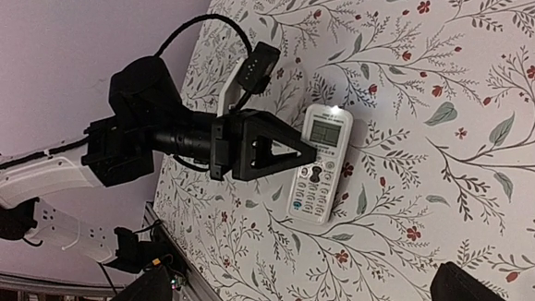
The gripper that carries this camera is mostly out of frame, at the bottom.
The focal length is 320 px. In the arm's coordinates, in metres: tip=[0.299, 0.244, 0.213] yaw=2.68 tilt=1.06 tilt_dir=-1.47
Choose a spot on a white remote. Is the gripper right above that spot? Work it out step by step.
White remote: pixel (327, 125)
Going straight down, the gripper lands at: (464, 251)
Offset right in the image ≈ -0.110 m
Offset up in the image ≈ 0.138 m
Image right, in the arm's axes = (cos(yaw), sin(yaw)) = (cos(2.68), sin(2.68)) = (-0.895, 0.445)
Image up, in the arm's axes = (-sin(yaw), cos(yaw)) = (-0.445, -0.895)
Move = offset right * image right + offset up * image up = -0.110 * (-0.895, 0.445) + 0.138 * (-0.445, -0.895) = (0.037, -0.172) m
Goal = tip + move = (0.299, 0.244) + (0.037, -0.172) = (0.336, 0.072) m
Length of the move = sqrt(0.037^2 + (-0.172)^2) = 0.176 m
Lined up (within 0.02 m)? 0.176 >= 0.02, so no
